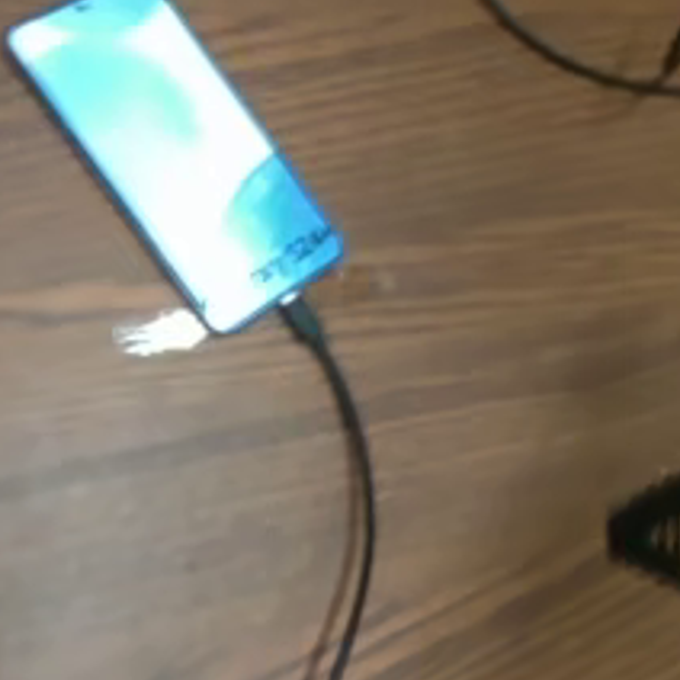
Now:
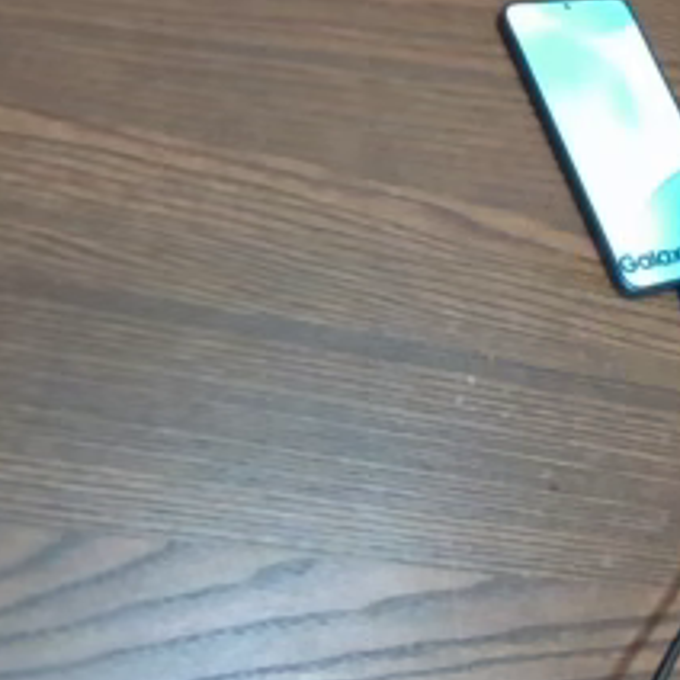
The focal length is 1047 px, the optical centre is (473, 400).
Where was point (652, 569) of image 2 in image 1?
[307, 606]
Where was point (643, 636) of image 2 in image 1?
[310, 672]
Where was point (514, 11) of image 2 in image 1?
[20, 35]
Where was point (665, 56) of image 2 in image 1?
[210, 25]
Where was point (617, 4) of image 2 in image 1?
out of view
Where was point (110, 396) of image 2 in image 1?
out of view
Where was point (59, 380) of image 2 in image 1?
out of view
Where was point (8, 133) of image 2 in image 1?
out of view
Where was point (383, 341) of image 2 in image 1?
out of view
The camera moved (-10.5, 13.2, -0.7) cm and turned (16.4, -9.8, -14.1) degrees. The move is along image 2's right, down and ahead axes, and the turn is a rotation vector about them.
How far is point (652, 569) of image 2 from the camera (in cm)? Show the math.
Match in image 1: (307, 606)
Lens distortion: small
With the camera's turn undone = (307, 606) rotated by (-16.4, 9.8, 14.1) degrees = (392, 906)
Disparity in y = 906 - 569 = 337 px
Pixels from centre = 906 - 400 = 506 px
Depth = (focal length * move down - pixels from centre * move ahead) / disparity = (1047 * 13.2 - 506 * (-0.7)) / 337 = (13820.4 - (-354.2)) / 337 = 14174.6 / 337 = 42.1 cm
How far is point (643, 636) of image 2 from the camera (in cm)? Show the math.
Match in image 1: (310, 672)
Lens distortion: small
With the camera's turn undone = (310, 672) rotated by (-16.4, 9.8, 14.1) degrees = (374, 983)
Disparity in y = 983 - 636 = 347 px
Pixels from centre = 983 - 400 = 583 px
Depth = (focal length * move down - pixels from centre * move ahead) / disparity = (1047 * 13.2 - 583 * (-0.7)) / 347 = (13820.4 - (-408.1)) / 347 = 14228.5 / 347 = 41.0 cm
